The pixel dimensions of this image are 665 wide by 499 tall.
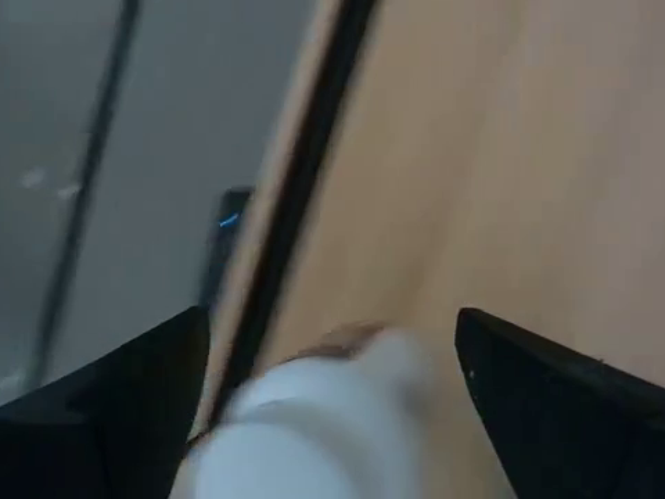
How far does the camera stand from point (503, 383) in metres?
0.091

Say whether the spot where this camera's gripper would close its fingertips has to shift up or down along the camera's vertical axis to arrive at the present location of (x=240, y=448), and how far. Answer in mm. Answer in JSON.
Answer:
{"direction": "down", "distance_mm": 31}

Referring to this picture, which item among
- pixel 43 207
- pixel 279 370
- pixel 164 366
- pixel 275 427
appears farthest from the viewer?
pixel 43 207

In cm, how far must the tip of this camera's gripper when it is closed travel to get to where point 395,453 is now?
5.5

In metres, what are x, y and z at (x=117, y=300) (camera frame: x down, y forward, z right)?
(0.156, 1.339, -0.667)

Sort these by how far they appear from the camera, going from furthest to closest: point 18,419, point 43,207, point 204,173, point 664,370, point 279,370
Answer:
point 43,207 > point 204,173 > point 664,370 > point 279,370 > point 18,419

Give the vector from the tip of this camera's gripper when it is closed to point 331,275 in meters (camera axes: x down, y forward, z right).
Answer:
(-0.006, 0.133, -0.003)

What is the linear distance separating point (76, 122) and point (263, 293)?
1.437m

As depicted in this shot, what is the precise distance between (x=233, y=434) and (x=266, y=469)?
12 mm

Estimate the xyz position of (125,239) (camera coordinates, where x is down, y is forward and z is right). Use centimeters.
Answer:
(-3.2, 132.9, -63.5)

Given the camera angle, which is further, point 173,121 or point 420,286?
point 173,121

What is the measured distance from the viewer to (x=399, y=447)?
5.54 inches

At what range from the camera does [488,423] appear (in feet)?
0.318

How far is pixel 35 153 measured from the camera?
4.701 feet

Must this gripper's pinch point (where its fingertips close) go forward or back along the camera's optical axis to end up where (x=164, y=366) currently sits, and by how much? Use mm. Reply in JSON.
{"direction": "back", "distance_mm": 35}

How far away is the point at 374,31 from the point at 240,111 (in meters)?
1.048

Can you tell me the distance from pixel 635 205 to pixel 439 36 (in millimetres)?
119

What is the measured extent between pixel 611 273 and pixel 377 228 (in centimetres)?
10.7

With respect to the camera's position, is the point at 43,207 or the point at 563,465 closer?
the point at 563,465

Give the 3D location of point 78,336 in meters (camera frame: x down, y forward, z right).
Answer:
(0.279, 1.379, -0.818)

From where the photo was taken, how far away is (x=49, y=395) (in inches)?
2.41

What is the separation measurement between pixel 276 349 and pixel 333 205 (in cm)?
8.8

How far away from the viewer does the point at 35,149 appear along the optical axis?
1433 mm

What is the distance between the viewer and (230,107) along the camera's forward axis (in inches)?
48.03

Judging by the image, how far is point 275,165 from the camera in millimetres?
271

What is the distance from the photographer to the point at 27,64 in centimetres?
144.1

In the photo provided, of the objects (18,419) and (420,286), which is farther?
(420,286)
